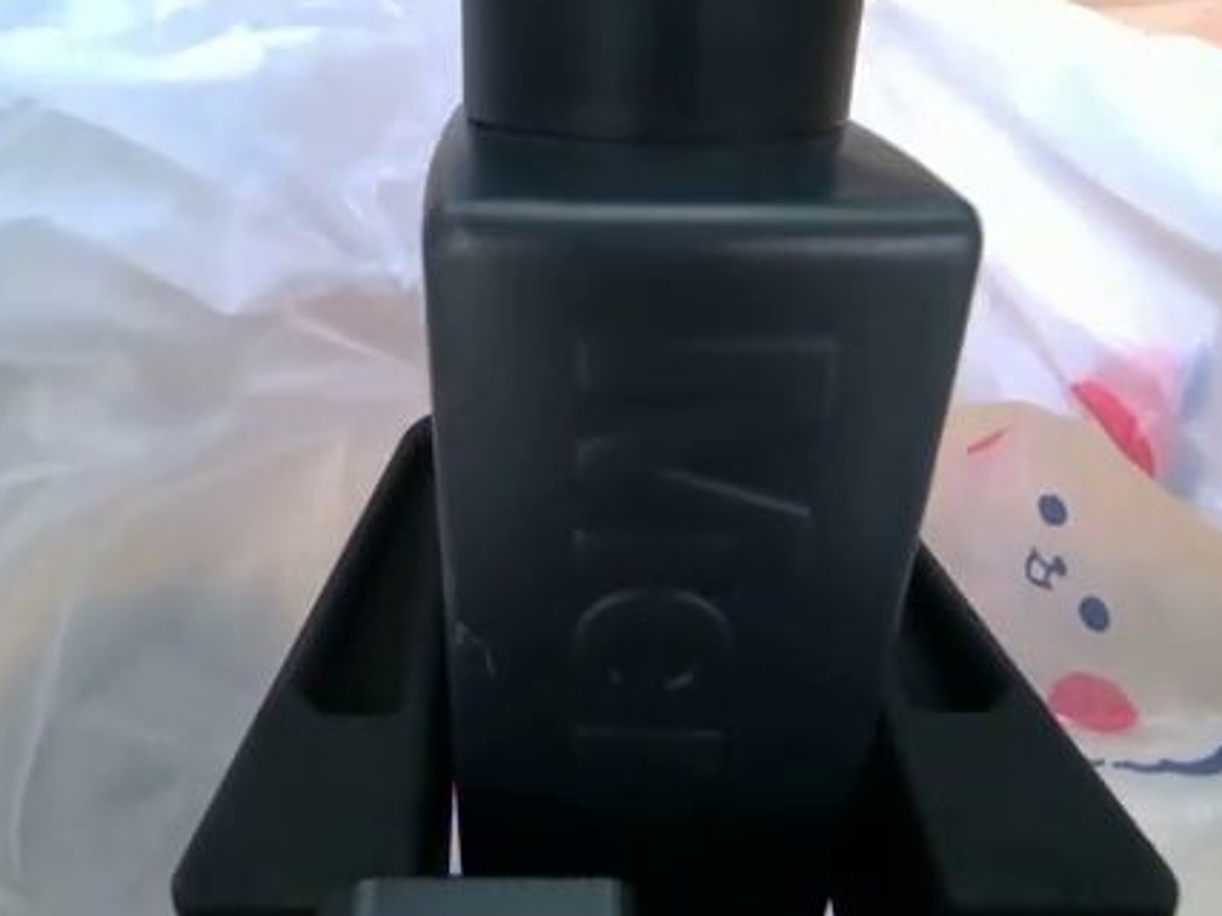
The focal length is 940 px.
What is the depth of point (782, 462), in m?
0.06
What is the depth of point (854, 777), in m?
0.08
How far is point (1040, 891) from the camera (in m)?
0.06
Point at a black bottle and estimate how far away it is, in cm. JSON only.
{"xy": [705, 259], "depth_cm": 5.5}
